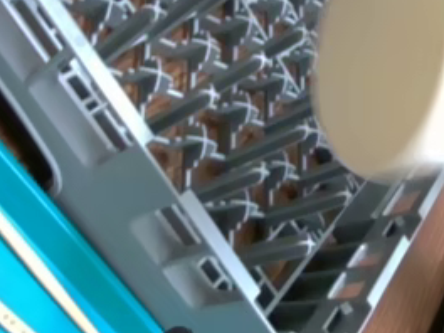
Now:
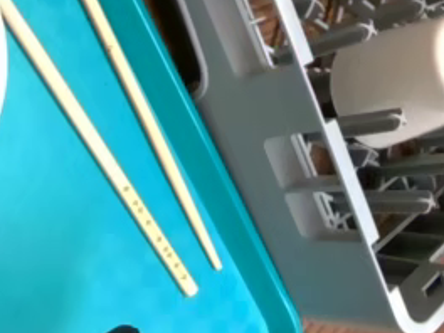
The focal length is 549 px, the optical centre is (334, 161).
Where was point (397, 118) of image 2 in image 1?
[258, 171]
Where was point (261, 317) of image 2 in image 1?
out of view
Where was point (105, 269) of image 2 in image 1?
out of view
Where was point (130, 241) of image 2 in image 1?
out of view
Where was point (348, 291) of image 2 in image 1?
out of view
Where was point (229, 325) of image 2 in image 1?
out of view
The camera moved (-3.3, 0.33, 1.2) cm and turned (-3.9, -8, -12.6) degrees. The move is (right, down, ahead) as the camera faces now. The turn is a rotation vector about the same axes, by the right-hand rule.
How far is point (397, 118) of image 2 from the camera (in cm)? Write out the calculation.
In image 1: (258, 171)
Lens distortion: small
Without the rotation = (258, 171) rotated by (3.9, 8, 12.6) degrees = (338, 126)
Disparity in x = 338 - 397 = -59 px
Pixels from centre = 338 - 334 = 4 px
Depth = (focal length × move right - pixels from centre × move ahead) / disparity = (549 × (-3.3) - 4 × 1.2) / (-59) = (-1811.7 - 4.8) / (-59) = -1816.5 / (-59) = 30.8 cm
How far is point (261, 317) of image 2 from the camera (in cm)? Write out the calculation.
In image 1: out of view, so can't triangulate
Estimated depth ≈ 34.8 cm
